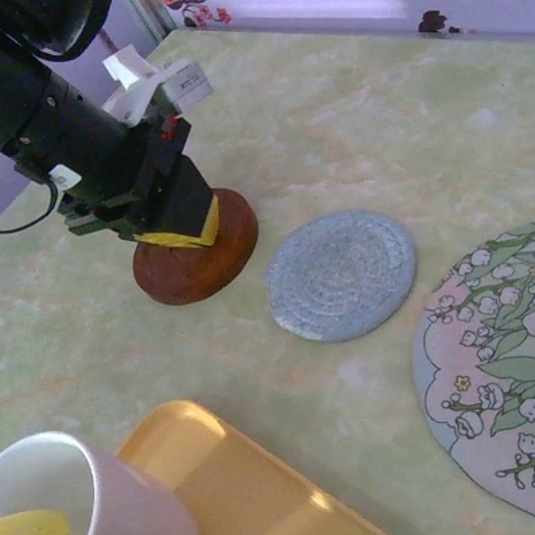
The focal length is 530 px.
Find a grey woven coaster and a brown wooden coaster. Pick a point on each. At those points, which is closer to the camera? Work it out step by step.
Grey woven coaster: at (340, 275), depth ~ 35.3 cm
Brown wooden coaster: at (178, 275), depth ~ 39.9 cm
Depths: 35.3 < 39.9
Closer to the camera: grey woven coaster
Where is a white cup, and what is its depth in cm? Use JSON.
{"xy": [134, 531], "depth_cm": 22.5}
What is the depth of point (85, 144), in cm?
30.4
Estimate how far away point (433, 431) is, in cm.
28.2
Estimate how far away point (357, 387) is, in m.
0.312
